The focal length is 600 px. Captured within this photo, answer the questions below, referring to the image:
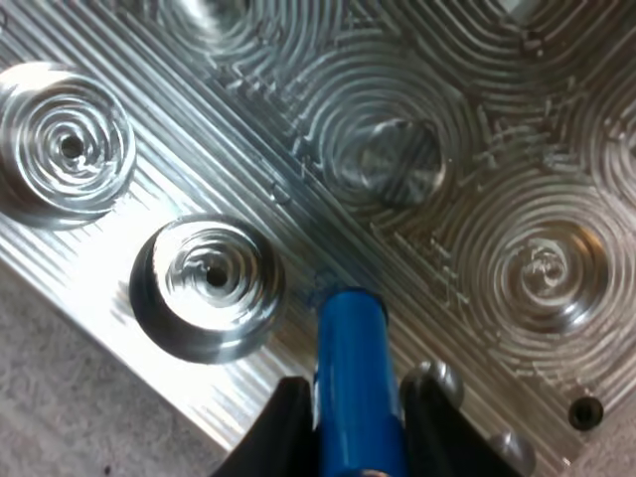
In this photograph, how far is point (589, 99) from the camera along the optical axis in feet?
0.51

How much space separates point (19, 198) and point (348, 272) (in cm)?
8.4

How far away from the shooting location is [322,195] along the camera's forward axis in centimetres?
15.4

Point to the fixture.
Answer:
(476, 149)

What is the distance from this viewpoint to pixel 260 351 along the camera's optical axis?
16.1cm

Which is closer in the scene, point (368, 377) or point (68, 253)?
point (368, 377)

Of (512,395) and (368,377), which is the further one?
(512,395)

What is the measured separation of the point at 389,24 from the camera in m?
0.15

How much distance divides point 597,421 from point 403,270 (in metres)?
0.07

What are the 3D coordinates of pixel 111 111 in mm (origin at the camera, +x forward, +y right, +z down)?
(146, -51, -33)

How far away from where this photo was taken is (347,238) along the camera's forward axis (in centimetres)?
15.7

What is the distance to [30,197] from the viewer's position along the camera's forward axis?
0.15 meters

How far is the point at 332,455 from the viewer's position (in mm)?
102

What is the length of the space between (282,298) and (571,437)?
9.2cm

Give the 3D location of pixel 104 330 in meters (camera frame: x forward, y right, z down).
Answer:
(0.158, -0.057, 0.021)

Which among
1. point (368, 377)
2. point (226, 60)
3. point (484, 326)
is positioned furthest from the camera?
point (484, 326)

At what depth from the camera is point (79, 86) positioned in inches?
5.68

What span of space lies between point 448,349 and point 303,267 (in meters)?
0.05
